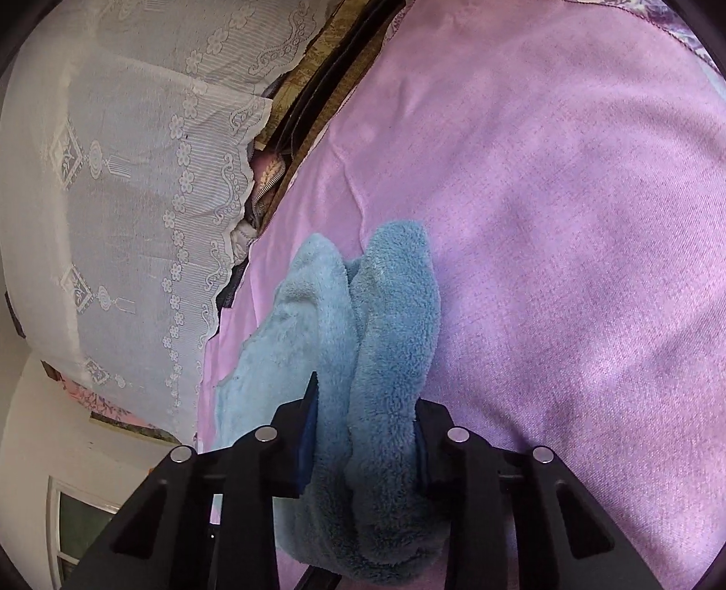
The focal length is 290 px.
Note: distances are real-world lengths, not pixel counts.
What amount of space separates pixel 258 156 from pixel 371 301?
528 mm

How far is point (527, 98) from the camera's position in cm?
10.1

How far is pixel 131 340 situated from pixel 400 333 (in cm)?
103.7

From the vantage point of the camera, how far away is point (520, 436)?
72mm

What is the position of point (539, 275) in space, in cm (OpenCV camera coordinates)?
(6.1, -0.7, 8.6)

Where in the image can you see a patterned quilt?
(663,15)

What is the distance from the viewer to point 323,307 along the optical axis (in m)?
0.134

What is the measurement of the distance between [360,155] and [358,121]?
47 millimetres

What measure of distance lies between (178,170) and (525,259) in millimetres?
618

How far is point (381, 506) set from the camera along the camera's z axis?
2.85 inches

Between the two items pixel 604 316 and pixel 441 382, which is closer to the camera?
pixel 604 316

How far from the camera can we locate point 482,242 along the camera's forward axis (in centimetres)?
11.4

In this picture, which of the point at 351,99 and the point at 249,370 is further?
the point at 351,99

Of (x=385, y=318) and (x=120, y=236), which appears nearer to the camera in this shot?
(x=385, y=318)

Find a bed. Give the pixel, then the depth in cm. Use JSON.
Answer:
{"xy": [571, 186], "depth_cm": 8.0}

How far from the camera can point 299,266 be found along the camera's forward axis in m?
0.187

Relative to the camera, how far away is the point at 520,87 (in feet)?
0.344

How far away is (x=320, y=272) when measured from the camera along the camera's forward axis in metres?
0.154

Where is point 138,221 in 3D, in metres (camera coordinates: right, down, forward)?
(-0.546, -0.187, 0.527)
